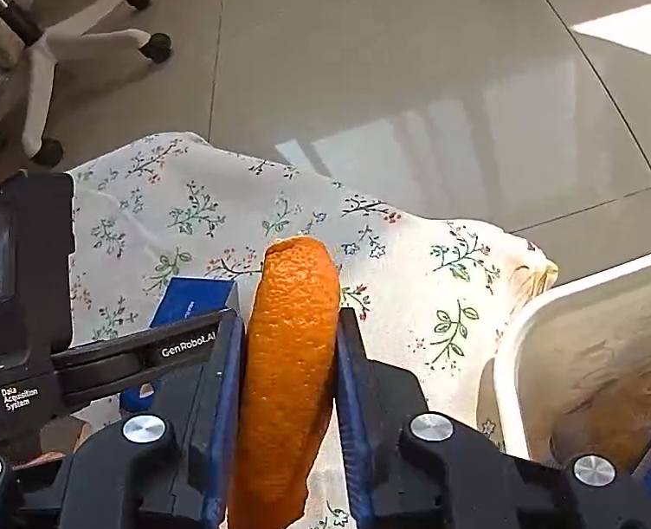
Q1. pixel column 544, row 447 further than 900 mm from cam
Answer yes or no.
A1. no

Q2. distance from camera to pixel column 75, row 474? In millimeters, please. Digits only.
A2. 66

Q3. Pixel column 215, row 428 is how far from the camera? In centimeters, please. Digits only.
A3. 8.2

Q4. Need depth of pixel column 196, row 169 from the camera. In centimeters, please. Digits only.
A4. 42.9

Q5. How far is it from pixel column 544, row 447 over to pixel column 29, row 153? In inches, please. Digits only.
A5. 40.7

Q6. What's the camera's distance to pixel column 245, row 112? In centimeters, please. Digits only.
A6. 84.5

